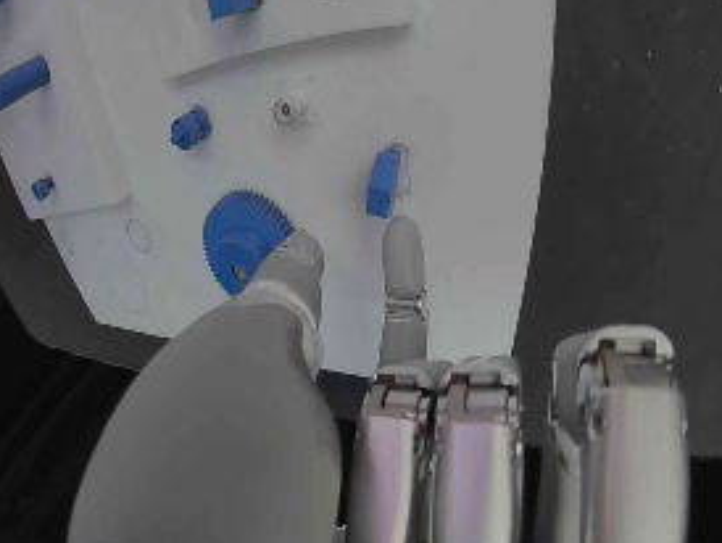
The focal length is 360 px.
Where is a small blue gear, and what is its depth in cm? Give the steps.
Position in the image: (238, 230)
Edge pixels: (211, 267), (268, 201)
Size in the image = √((268 − 211)² + (267 − 201)²) = 87 px
Real size ≈ 4.9 cm
Distance from the camera = focal length × real size / size in the image = 360 × 4.9 / 87 = 20.3 cm
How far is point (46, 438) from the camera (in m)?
0.888
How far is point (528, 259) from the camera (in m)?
0.151
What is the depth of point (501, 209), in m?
0.143
